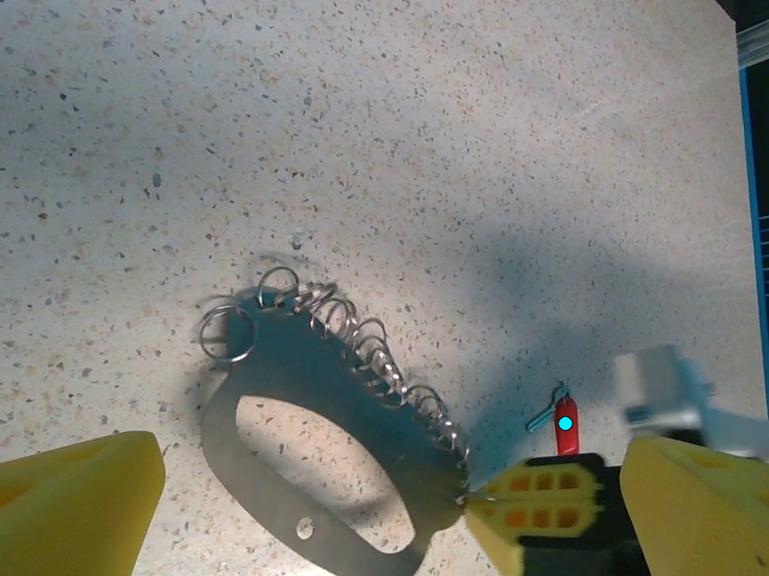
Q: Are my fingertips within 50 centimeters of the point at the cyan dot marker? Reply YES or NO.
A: YES
